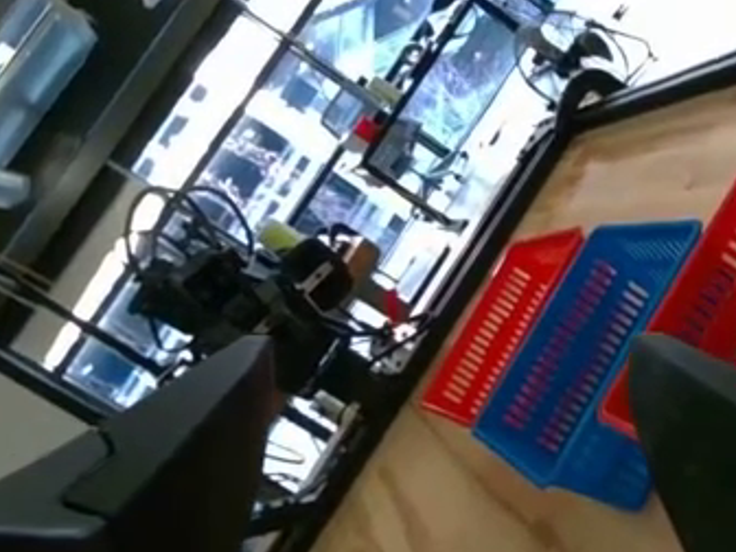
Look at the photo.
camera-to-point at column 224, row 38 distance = 3.4 m
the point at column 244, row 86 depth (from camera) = 3.4 m
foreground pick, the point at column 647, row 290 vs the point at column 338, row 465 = the point at column 647, row 290
